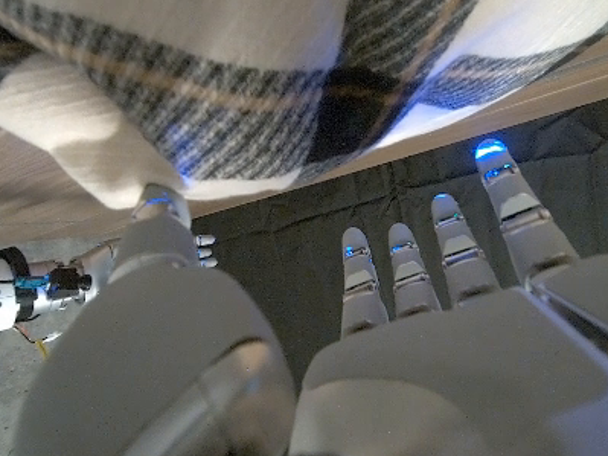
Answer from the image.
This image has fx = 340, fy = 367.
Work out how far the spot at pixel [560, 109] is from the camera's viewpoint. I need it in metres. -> 0.586 m
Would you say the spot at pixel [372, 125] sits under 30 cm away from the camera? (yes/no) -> Yes
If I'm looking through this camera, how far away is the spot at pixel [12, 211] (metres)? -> 0.559 m
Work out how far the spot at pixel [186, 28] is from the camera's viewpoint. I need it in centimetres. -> 9.5 cm
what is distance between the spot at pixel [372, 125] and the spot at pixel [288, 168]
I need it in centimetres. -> 4.1 cm
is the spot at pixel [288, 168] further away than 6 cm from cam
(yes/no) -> Yes
